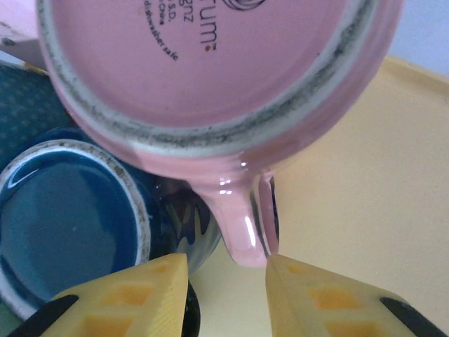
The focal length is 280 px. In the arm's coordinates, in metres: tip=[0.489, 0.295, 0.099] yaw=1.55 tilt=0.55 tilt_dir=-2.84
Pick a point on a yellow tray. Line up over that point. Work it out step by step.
Yellow tray: at (365, 175)
Going straight down, the gripper lands at: (250, 230)
Offset right in the picture ≈ 0.065 m
Offset up in the picture ≈ 0.033 m
Picture right, in the arm's axes = (cos(yaw), sin(yaw)) = (cos(1.55), sin(1.55)) = (0.021, 1.000)
Picture up, in the arm's axes = (-sin(yaw), cos(yaw)) = (-1.000, 0.021)
Move = offset right · picture right + offset up · picture up = 0.065 · (0.021, 1.000) + 0.033 · (-1.000, 0.021) = (-0.032, 0.066) m
New position = tip + move = (0.489, 0.295) + (-0.032, 0.066) = (0.457, 0.361) m
Length of the move = √((-0.032)² + 0.066²) = 0.073 m
Lined up already (within 0.02 m)? 0.073 ≥ 0.02, so no
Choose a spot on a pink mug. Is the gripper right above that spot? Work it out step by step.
Pink mug: at (210, 70)
Going straight down, the gripper lands at: (250, 230)
Offset right in the picture ≈ 0.005 m, ignoring height (the point only appears left of the landing spot because of the viewpoint)
Offset up in the picture ≈ 0.051 m
Picture right, in the arm's axes = (cos(yaw), sin(yaw)) = (cos(1.55), sin(1.55)) = (0.021, 1.000)
Picture up, in the arm's axes = (-sin(yaw), cos(yaw)) = (-1.000, 0.021)
Move = offset right · picture right + offset up · picture up = 0.005 · (0.021, 1.000) + 0.051 · (-1.000, 0.021) = (-0.051, 0.006) m
New position = tip + move = (0.489, 0.295) + (-0.051, 0.006) = (0.438, 0.301) m
Length of the move = √((-0.051)² + 0.006²) = 0.051 m
Lined up (within 0.02 m)? 0.051 ≥ 0.02, so no
